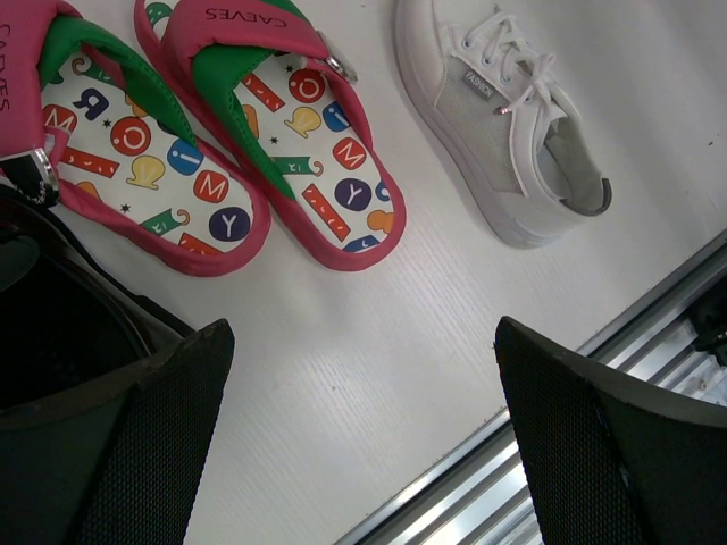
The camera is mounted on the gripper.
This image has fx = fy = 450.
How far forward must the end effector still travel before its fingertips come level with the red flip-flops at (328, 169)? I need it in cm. 17.9 cm
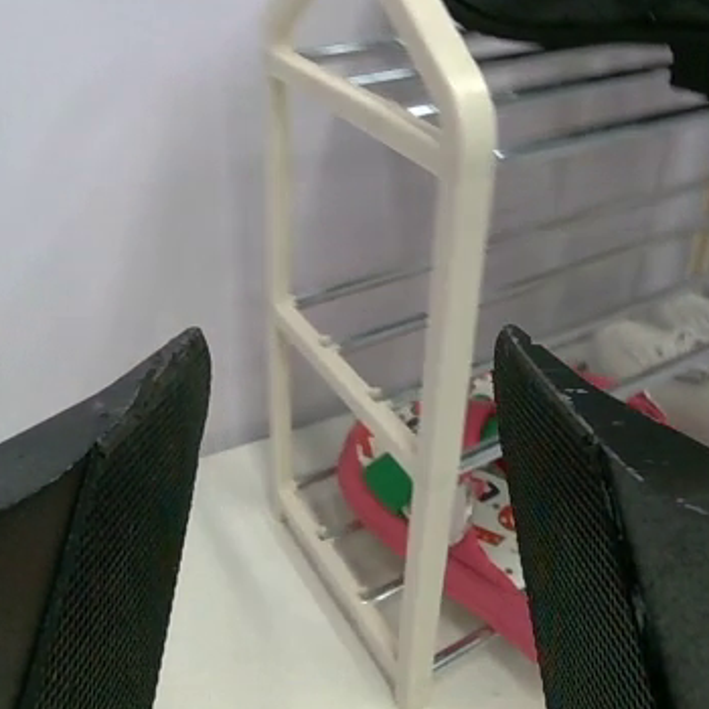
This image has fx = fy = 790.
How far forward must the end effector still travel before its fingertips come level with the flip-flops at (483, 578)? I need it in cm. 6.4 cm
